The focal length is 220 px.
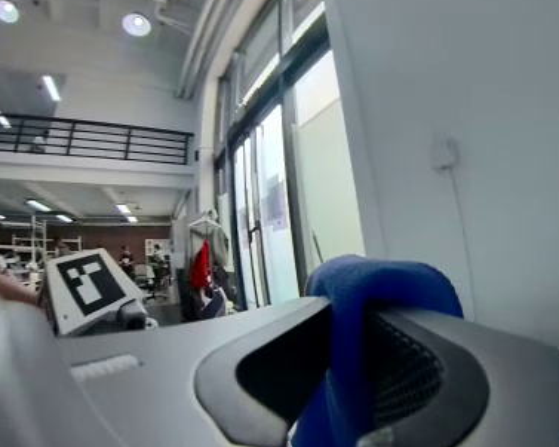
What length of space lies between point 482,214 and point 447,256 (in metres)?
0.16

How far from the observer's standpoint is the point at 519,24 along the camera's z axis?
0.22 m

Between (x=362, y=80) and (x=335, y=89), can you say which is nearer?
(x=362, y=80)

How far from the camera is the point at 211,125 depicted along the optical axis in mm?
3907

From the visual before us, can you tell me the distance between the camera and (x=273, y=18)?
7.412 feet

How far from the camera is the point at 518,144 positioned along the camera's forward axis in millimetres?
318

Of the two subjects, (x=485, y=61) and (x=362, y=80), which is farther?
(x=362, y=80)

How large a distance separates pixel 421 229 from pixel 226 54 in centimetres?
417.2

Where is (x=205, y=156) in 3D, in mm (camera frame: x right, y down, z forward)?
(-1309, -1105, 3861)

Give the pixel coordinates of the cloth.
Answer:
(366, 294)

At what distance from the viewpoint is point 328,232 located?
4.820ft

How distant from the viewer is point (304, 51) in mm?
1438

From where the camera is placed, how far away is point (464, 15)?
33.9 centimetres

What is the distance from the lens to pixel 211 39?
3.14 m

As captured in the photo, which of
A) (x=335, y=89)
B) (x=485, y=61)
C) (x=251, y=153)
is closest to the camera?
(x=485, y=61)

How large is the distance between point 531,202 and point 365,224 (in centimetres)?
53.7

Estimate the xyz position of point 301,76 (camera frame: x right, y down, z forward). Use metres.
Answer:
(0.127, -1.208, 1.633)

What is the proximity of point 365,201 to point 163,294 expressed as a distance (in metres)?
6.07
